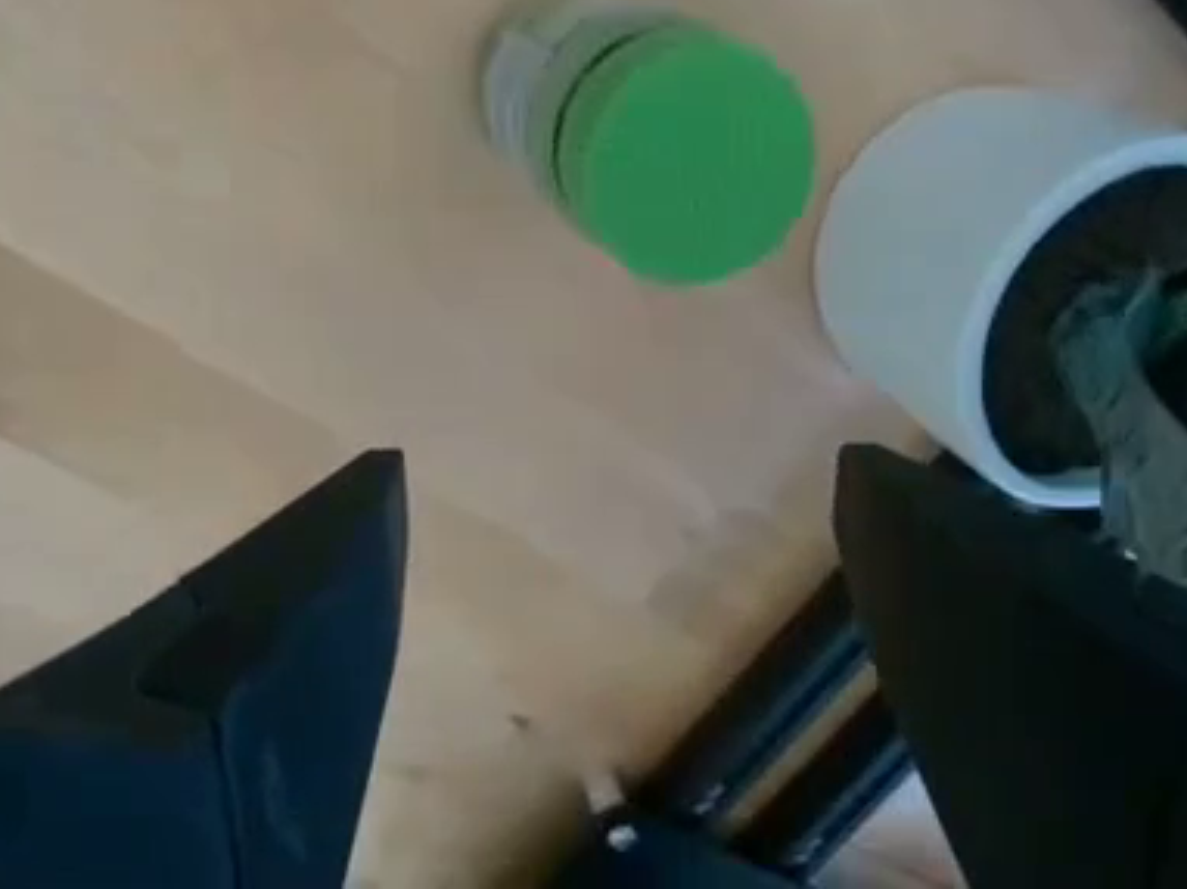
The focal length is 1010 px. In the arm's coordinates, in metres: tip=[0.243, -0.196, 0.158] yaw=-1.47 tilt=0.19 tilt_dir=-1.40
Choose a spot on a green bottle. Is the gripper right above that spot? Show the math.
Green bottle: pixel (657, 138)
Spot straight below the gripper: (442, 194)
Offset right in the picture ≈ 0.027 m
Offset up in the picture ≈ 0.027 m
Picture right, in the arm's axes = (cos(yaw), sin(yaw)) = (cos(-1.47), sin(-1.47)) = (0.101, -0.995)
Picture up, in the arm's axes = (-sin(yaw), cos(yaw)) = (0.995, 0.101)
Move = offset right · picture right + offset up · picture up = 0.027 · (0.101, -0.995) + 0.027 · (0.995, 0.101) = (0.030, -0.024) m
Goal = tip + move = (0.243, -0.196) + (0.030, -0.024) = (0.273, -0.220) m
Length of the move = √(0.030² + (-0.024)²) = 0.038 m
Lined up (within 0.02 m)? 0.038 ≥ 0.02, so no
